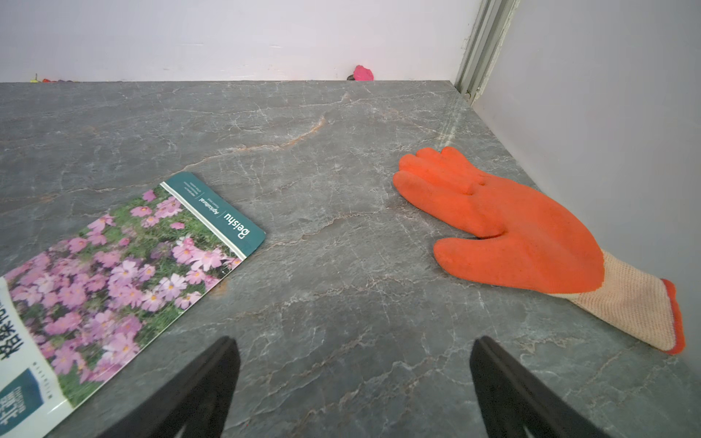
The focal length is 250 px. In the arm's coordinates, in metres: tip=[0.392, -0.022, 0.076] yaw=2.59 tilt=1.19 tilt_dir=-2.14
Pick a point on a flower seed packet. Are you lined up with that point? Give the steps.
Flower seed packet: at (91, 300)
Where the gripper would land if lowered straight down: (347, 383)
Error right in the image ≈ -0.163 m
Error up in the image ≈ 0.036 m
Image right, in the arm's axes = (cos(yaw), sin(yaw)) = (cos(2.59), sin(2.59)) = (-0.852, 0.524)
Image up, in the arm's axes = (-sin(yaw), cos(yaw)) = (-0.524, -0.852)
Move = error right × image right + error up × image up = -0.163 × (-0.852, 0.524) + 0.036 × (-0.524, -0.852) = (0.120, -0.116) m
Target = tip + move = (0.392, -0.022) + (0.120, -0.116) = (0.512, -0.138) m
Distance to move = √(0.120² + (-0.116)²) = 0.167 m
Lined up (within 0.02 m)? 0.167 ≥ 0.02, so no
